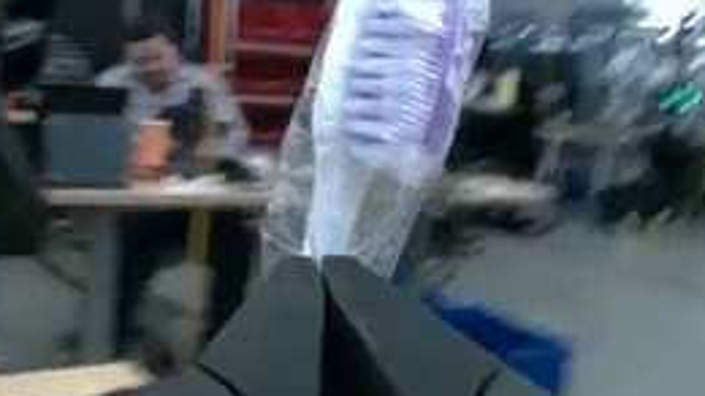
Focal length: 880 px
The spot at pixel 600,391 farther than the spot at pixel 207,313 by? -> 0.63 m.
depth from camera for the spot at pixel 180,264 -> 2.50 m.
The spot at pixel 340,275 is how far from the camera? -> 0.10 m.
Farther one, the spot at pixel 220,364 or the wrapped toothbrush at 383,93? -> The wrapped toothbrush at 383,93.
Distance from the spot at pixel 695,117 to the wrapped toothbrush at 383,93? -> 5.20 m.
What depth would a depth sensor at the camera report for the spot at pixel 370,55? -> 0.13 m.
